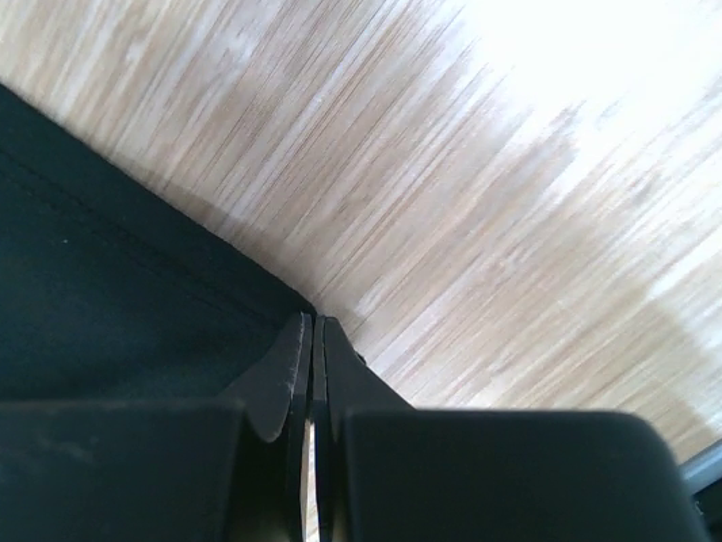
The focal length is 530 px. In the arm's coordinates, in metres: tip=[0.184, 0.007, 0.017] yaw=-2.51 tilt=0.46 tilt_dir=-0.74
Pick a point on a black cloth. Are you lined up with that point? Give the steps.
Black cloth: pixel (48, 281)
Where the gripper would land: (317, 312)
Gap right in the image: about -0.080 m
Gap up in the image: about 0.009 m
Image right, in the arm's axes = (cos(yaw), sin(yaw)) = (cos(-2.51), sin(-2.51)) = (-0.807, -0.590)
Image up, in the arm's axes = (-sin(yaw), cos(yaw)) = (0.590, -0.807)
Move = gap right * image right + gap up * image up = -0.080 * (-0.807, -0.590) + 0.009 * (0.590, -0.807) = (0.070, 0.040) m
Goal = tip + move = (0.184, 0.007) + (0.070, 0.040) = (0.254, 0.047) m
Length of the move = sqrt(0.070^2 + 0.040^2) = 0.081 m
Lined up (within 0.02 m)? 0.081 >= 0.02, so no
